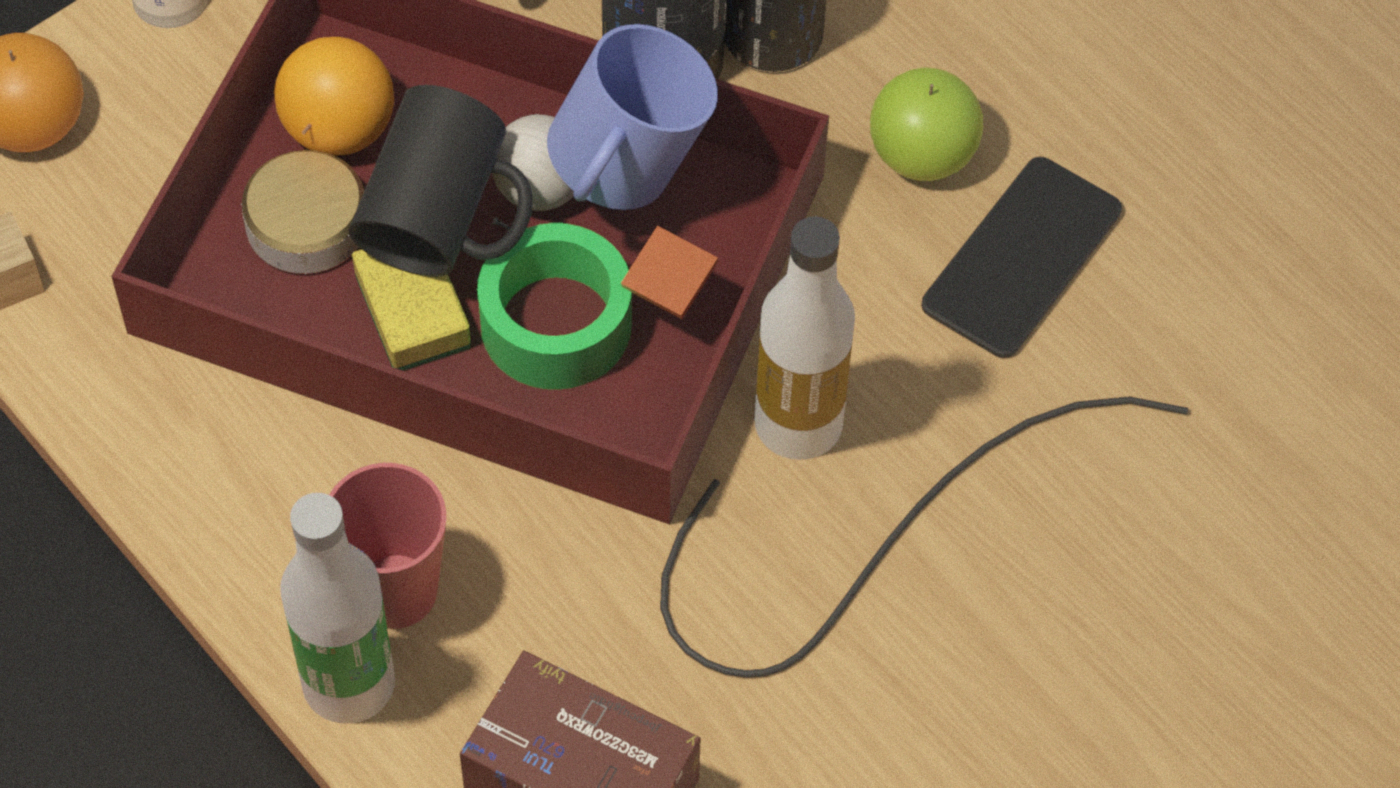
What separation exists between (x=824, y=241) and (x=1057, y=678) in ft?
1.106

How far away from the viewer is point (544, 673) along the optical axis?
1944 millimetres

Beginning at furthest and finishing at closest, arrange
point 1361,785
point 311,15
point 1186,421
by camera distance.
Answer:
point 311,15, point 1186,421, point 1361,785

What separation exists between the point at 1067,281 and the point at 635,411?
0.317 m

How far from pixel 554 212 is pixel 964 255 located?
0.948 ft

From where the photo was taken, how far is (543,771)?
1.912 m

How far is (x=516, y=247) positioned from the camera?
2.121 metres

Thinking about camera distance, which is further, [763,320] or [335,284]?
[335,284]

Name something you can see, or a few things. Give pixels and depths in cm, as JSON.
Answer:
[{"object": "phone", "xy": [1021, 257], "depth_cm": 217.4}, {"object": "tile", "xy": [669, 272], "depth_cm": 210.0}]

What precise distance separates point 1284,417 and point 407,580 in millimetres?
613

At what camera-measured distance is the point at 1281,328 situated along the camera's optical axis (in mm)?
2159

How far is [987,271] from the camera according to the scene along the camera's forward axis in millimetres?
2168

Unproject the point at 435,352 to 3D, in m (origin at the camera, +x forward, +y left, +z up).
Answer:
(2.121, 0.180, 0.028)

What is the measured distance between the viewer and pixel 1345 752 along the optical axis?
6.567 feet

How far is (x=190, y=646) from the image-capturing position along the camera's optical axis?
2802 millimetres

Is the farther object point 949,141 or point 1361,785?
point 949,141

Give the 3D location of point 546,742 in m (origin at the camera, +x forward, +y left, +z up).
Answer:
(1.921, 0.095, -0.215)

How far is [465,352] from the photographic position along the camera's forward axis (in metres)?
2.135
